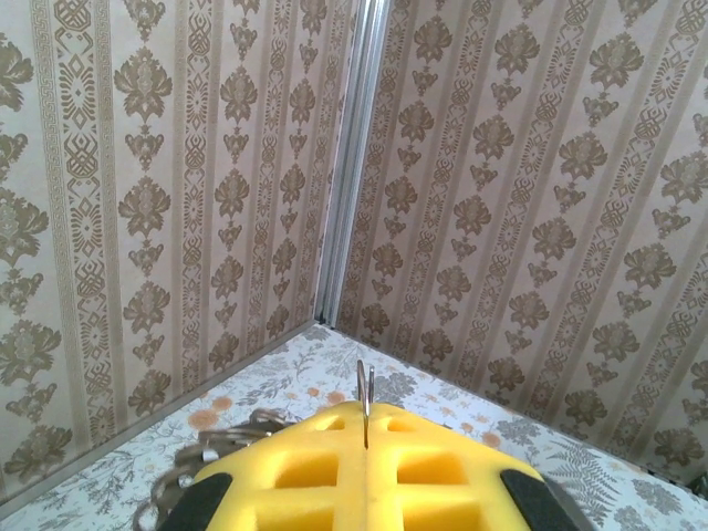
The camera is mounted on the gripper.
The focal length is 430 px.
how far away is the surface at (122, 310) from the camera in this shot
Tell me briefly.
53 cm from the camera.
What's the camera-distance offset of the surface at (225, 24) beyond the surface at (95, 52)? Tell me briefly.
The surface at (225, 24) sits 11 cm further back.
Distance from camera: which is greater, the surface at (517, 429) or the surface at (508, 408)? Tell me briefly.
The surface at (508, 408) sits farther back.
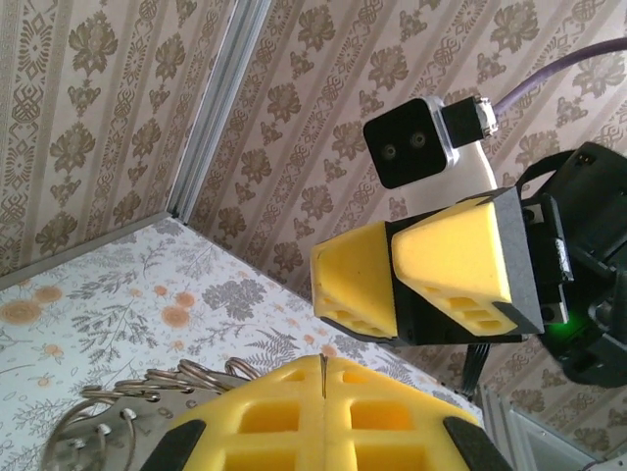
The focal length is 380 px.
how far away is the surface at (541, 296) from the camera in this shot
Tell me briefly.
17 cm from the camera.
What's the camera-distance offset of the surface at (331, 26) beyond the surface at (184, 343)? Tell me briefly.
The surface at (331, 26) sits 12 cm further back.
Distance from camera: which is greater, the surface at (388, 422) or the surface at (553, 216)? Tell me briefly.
The surface at (553, 216) sits farther back.
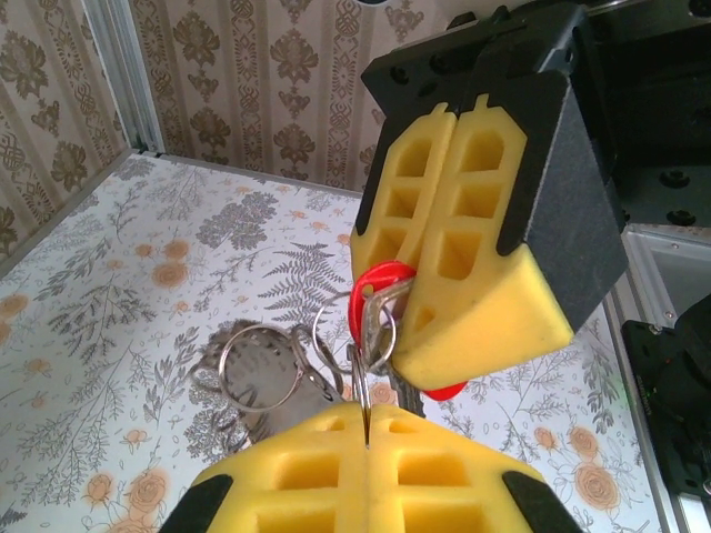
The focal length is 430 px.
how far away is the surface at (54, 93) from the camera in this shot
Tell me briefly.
55 cm from the camera.
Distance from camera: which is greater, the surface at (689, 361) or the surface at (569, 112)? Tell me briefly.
The surface at (689, 361) sits farther back.
